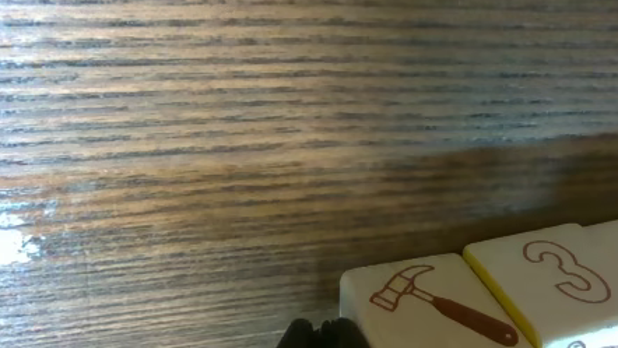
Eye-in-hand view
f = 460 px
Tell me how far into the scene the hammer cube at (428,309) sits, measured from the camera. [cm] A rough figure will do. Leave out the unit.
9

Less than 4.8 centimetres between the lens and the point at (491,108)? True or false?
False.

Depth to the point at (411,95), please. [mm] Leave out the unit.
84

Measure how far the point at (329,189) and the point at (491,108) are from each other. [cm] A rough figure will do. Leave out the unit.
4

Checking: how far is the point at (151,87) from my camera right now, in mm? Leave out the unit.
75

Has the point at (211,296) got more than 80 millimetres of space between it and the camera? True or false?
True.

